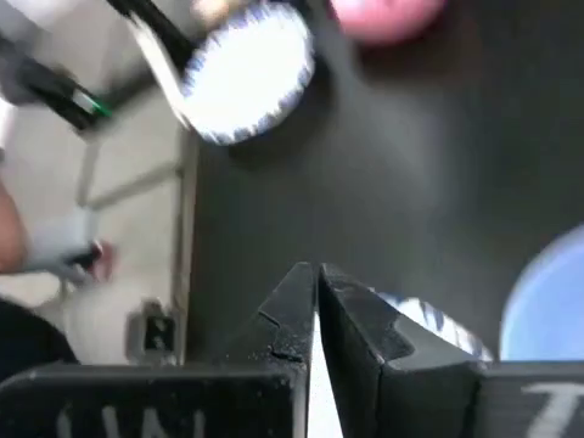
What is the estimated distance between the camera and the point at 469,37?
0.36 m

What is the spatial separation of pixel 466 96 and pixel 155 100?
469 mm

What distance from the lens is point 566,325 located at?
0.23 meters

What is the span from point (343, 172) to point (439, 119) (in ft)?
0.32

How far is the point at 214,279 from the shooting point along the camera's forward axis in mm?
415

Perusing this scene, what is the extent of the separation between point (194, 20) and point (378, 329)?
65.3 centimetres

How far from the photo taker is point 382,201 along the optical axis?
348 millimetres

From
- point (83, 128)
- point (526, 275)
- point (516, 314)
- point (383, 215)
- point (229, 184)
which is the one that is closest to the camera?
point (516, 314)

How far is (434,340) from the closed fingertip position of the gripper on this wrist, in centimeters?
4.4

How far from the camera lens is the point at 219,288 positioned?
0.41 meters

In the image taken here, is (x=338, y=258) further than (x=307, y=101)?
No

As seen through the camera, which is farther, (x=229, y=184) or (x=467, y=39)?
(x=229, y=184)

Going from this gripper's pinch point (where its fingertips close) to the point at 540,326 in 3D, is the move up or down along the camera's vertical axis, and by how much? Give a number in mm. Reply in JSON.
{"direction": "down", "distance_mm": 41}

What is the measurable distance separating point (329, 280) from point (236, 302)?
1.010ft

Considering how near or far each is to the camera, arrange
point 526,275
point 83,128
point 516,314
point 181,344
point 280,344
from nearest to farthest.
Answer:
point 280,344 < point 516,314 < point 526,275 < point 181,344 < point 83,128

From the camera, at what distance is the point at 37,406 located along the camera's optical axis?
0.04m

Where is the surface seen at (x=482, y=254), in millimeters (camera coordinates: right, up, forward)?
(139, -26, 291)

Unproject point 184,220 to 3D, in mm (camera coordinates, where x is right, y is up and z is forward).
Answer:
(-129, -2, 474)

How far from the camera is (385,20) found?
1.244 ft

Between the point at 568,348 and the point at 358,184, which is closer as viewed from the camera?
the point at 568,348

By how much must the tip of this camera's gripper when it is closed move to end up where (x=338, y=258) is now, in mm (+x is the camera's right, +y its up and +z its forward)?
(32, -16, 240)

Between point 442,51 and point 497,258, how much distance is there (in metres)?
0.21

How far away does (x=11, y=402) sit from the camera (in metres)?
0.04

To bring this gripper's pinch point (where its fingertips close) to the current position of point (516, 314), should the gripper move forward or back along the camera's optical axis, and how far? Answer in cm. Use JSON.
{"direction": "forward", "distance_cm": 10.4}

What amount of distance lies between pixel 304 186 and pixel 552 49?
0.776 feet

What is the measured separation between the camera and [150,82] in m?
0.64

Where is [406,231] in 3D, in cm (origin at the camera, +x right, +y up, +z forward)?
(9.4, -1.0, 32.7)
